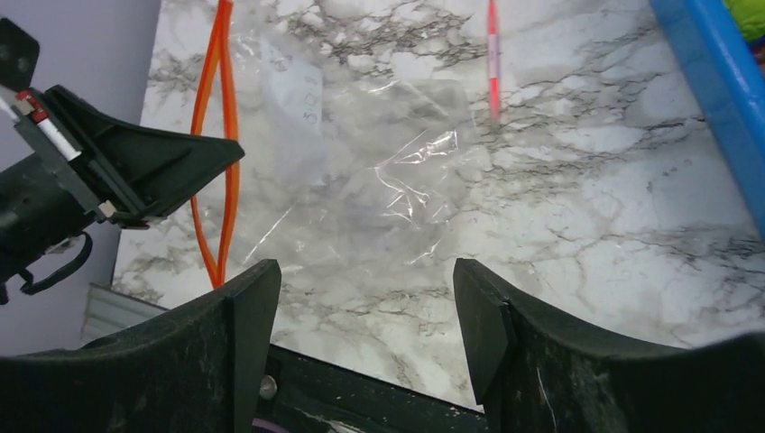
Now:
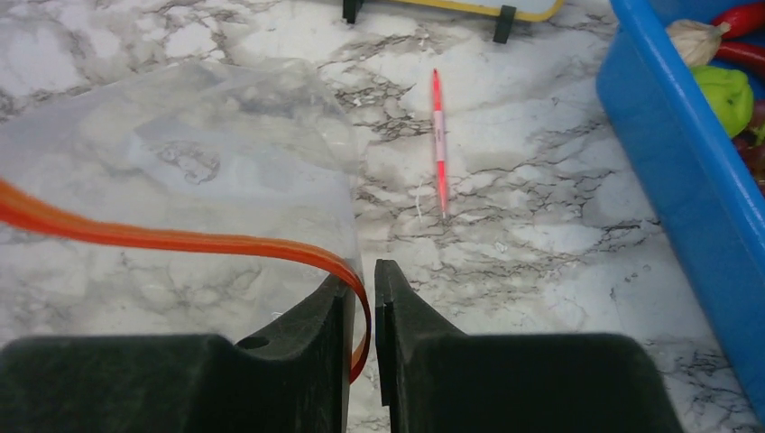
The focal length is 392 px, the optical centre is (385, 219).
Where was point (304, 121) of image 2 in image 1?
[381, 56]
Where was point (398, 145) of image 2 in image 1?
[458, 69]
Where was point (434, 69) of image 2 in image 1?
out of view
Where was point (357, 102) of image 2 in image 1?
[424, 35]
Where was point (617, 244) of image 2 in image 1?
[658, 142]
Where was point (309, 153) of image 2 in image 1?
[386, 82]
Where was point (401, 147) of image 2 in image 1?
[461, 70]
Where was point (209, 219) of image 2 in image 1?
[312, 140]
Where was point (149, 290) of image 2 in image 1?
[272, 194]
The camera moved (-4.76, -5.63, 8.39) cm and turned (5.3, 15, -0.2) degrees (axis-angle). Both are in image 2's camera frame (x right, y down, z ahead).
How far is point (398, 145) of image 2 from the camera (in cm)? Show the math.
Match in image 1: (458, 69)
Lens distortion: small
Without the rotation = (458, 69) rotated by (-5.3, -15, 0.2) degrees = (354, 111)
Shift in x = 354 − 398 = -44 px
Pixels from centre = 354 − 385 = -31 px
Depth = (focal length × move right − pixels from centre × move ahead) ÷ shift = (392 × (-4.76) − (-31) × 8.39) ÷ (-44) = (-1865.92 − (-260.09)) ÷ (-44) = -1605.83 ÷ (-44) = 36.5 cm
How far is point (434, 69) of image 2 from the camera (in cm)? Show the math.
Match in image 1: out of view, so can't triangulate
Depth ≈ 37.3 cm
